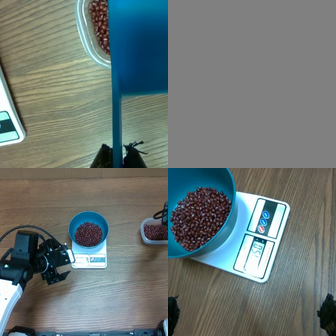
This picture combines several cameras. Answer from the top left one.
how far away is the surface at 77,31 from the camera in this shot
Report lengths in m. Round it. 0.33 m.
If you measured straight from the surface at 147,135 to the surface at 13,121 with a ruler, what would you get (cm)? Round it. 22 cm.
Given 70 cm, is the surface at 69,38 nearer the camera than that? Yep.
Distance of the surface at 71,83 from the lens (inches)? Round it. 14 in.
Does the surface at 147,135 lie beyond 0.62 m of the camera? Nope.
